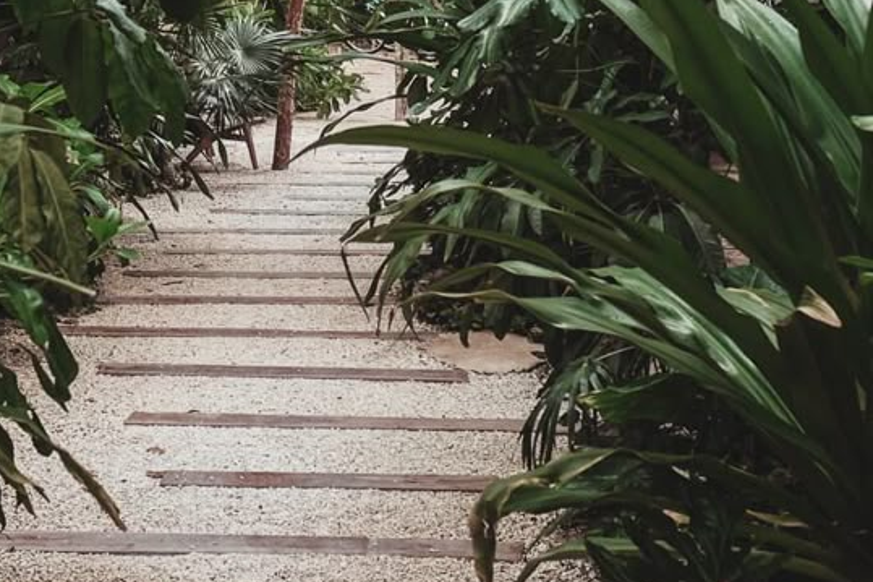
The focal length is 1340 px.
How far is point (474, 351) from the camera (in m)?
3.709
